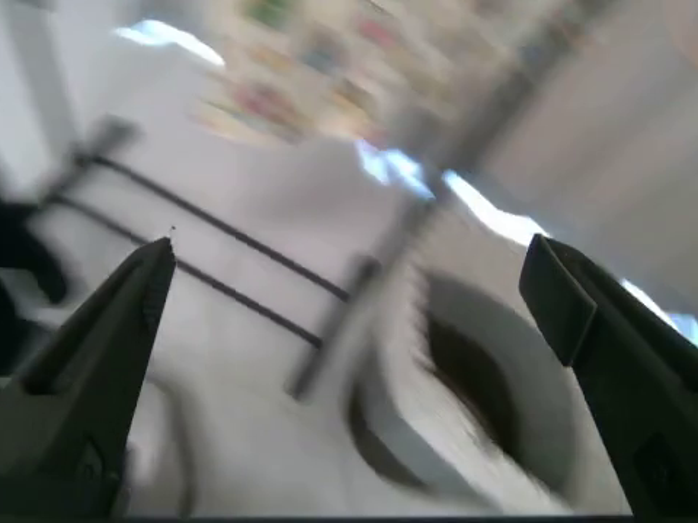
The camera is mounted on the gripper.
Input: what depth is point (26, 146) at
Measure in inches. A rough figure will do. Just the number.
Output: 41
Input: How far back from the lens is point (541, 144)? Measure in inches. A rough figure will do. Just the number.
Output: 48
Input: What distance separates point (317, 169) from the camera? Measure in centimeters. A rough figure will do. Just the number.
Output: 129
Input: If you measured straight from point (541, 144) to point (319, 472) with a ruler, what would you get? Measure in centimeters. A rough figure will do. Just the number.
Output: 94
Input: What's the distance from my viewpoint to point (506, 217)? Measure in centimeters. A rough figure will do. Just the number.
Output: 142
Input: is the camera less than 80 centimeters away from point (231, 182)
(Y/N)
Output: N
